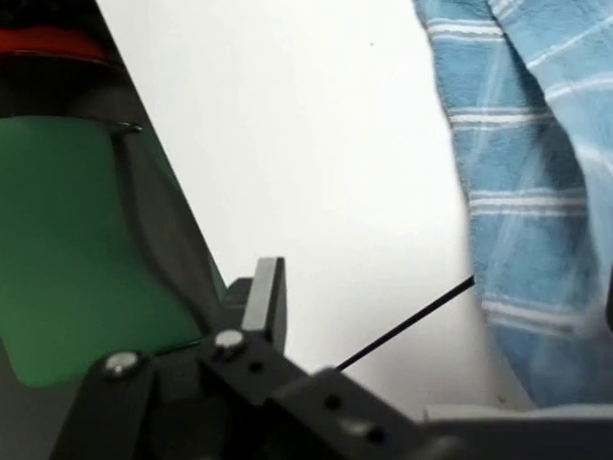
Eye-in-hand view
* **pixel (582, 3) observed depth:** 31.9 cm.
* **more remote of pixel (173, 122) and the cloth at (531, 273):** Pixel (173, 122).
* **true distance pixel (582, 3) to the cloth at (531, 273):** 16.0 cm.
